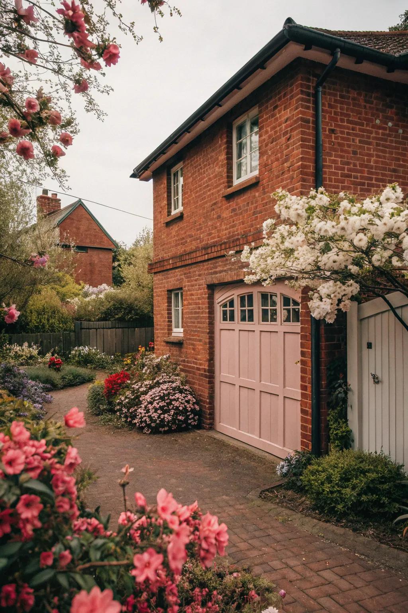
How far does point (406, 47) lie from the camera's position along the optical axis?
6.91m

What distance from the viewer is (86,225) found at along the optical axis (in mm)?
30656

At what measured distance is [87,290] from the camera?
24.7 m

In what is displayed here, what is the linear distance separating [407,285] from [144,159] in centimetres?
789

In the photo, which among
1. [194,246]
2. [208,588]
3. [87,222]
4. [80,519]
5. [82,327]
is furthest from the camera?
[87,222]

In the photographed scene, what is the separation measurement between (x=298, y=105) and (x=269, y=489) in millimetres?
5056

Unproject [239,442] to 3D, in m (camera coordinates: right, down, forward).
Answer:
(0.63, 2.40, 7.89)

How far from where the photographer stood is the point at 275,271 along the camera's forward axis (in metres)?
4.98

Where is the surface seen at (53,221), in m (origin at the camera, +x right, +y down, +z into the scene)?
(-6.92, -3.90, 20.45)

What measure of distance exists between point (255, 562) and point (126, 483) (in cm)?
251

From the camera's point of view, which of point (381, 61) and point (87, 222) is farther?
point (87, 222)

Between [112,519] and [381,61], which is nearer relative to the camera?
[112,519]

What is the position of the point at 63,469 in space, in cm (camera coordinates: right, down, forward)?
(-52, 61, 166)

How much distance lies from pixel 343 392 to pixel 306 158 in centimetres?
313

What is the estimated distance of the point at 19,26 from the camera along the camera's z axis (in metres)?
3.43

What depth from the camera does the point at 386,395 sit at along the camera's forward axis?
5043mm

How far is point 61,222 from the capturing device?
28641 millimetres

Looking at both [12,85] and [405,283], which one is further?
[405,283]

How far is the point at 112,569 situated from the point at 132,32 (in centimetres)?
407

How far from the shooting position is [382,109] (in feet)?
21.7

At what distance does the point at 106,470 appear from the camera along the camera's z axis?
6328mm

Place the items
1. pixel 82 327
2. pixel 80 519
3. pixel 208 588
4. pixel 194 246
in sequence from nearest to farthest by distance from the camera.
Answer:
pixel 80 519 → pixel 208 588 → pixel 194 246 → pixel 82 327

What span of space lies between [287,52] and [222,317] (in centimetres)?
453
